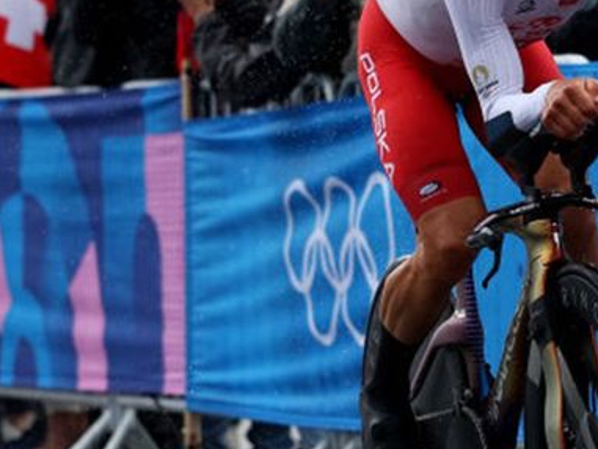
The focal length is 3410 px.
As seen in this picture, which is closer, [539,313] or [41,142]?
[539,313]

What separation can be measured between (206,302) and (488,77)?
14.1 feet

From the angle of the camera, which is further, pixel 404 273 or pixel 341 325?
pixel 341 325

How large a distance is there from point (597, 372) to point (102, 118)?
5342 millimetres

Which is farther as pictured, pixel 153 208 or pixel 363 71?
pixel 153 208

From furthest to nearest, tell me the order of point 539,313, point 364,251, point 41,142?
point 41,142 → point 364,251 → point 539,313

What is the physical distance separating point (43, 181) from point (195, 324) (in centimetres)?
131

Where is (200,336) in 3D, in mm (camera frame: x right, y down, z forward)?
(-349, 397, 12151)

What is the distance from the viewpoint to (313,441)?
11.9 metres

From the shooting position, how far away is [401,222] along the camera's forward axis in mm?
10741

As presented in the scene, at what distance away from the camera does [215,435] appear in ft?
41.5

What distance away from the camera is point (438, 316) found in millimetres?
8616

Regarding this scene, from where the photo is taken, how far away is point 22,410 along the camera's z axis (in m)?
14.8

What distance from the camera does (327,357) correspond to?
11.3 meters

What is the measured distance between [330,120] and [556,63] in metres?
1.88

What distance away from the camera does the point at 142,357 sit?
12567 millimetres

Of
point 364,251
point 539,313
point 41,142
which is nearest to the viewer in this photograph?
point 539,313

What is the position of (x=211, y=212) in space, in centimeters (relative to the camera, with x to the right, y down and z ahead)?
(-31, -4, 1212)

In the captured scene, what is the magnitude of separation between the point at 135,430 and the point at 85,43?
1.55 meters

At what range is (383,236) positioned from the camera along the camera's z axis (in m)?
10.9

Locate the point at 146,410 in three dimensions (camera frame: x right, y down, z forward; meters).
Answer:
(-0.57, 0.69, 12.86)

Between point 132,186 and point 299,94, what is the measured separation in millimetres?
1107

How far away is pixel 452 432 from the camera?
854 cm
